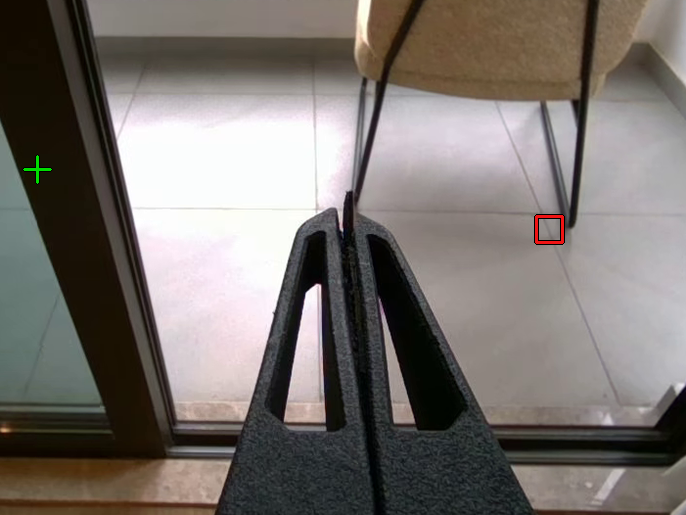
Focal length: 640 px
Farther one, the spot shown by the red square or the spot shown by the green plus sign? The spot shown by the red square
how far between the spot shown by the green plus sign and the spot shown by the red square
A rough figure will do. 4 feet
